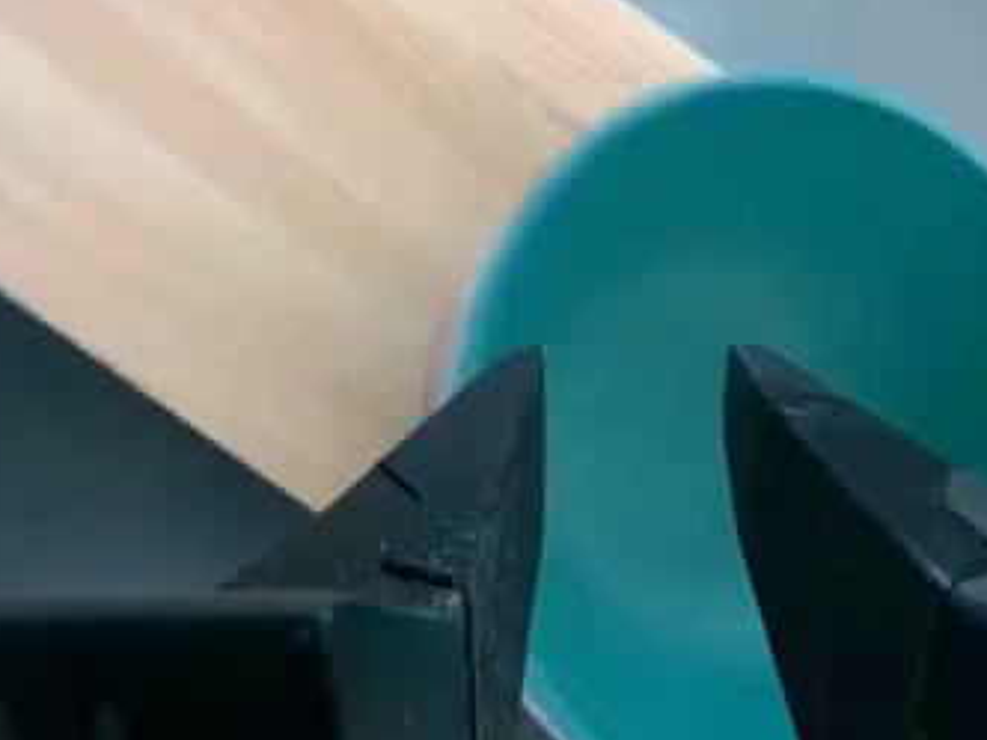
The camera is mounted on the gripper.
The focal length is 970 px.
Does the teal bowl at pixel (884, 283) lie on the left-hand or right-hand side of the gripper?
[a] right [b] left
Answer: a
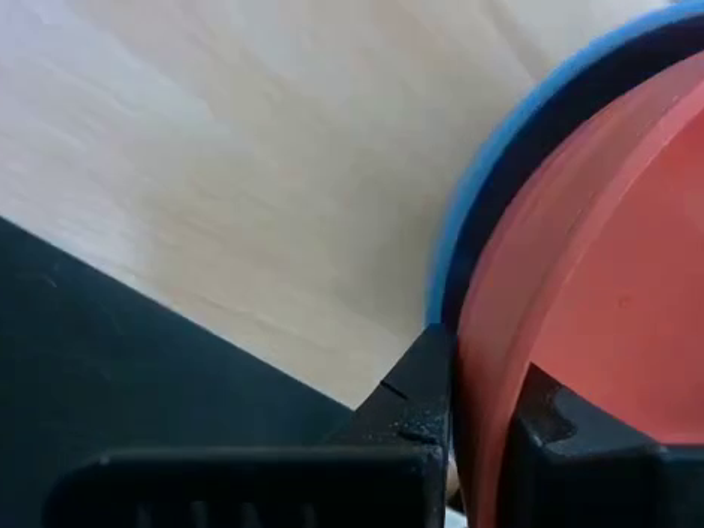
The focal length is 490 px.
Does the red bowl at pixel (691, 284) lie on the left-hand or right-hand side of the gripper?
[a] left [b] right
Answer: b
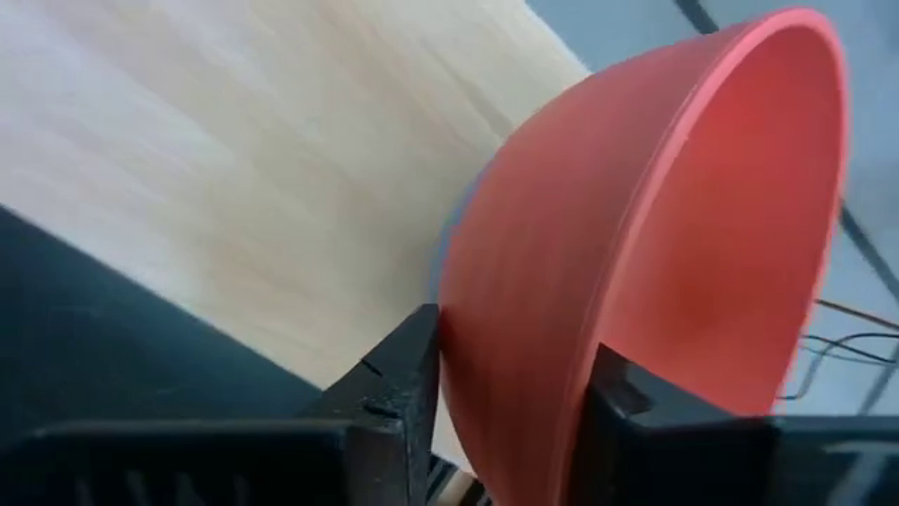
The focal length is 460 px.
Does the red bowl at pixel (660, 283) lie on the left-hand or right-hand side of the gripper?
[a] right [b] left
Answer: a
